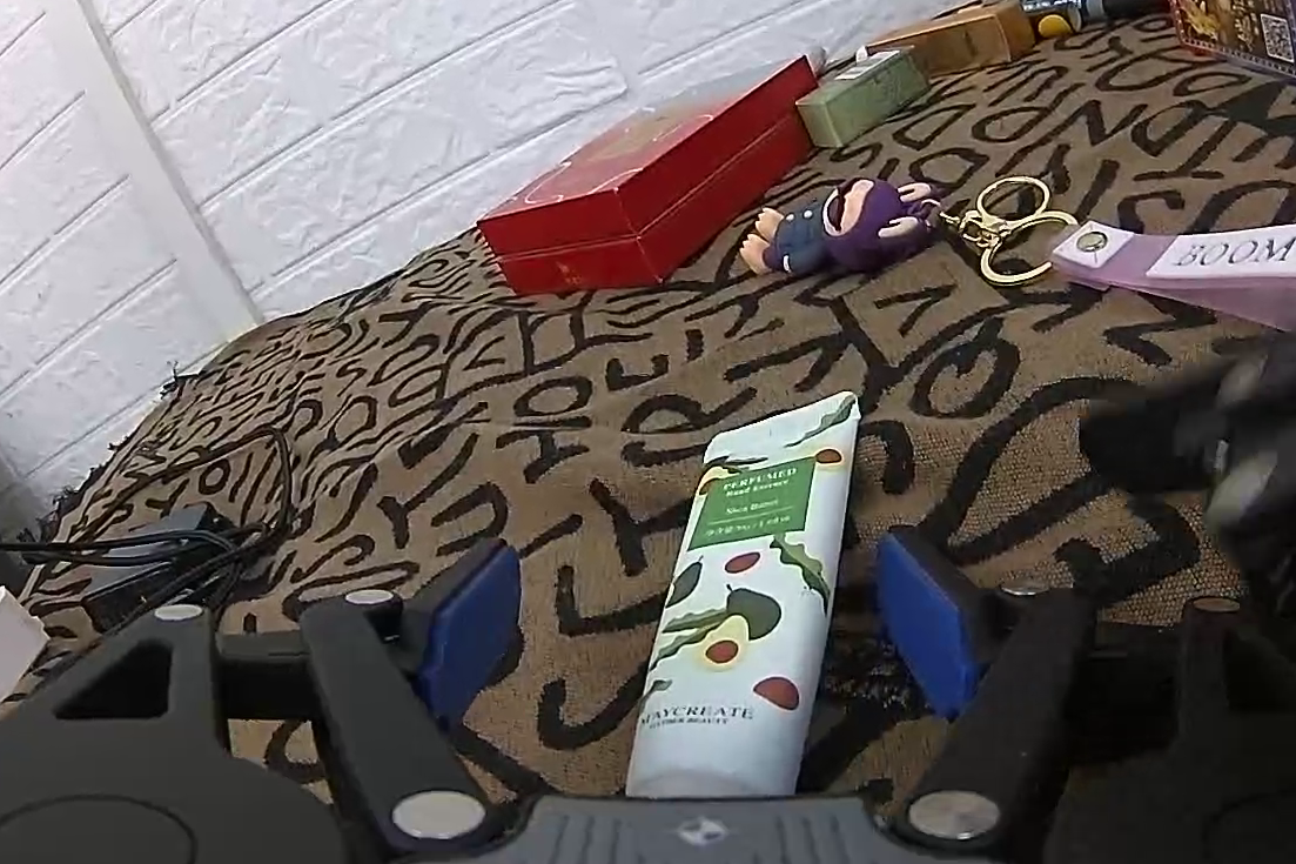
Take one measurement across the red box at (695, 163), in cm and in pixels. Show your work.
Real span ≈ 15.7 cm
Endpoints: (514, 288), (818, 80)
Span in the image = √((818 − 514)² + (288 − 80)²) = 368 px
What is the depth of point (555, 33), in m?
0.498
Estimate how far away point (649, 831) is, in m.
0.060
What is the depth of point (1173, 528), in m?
0.128
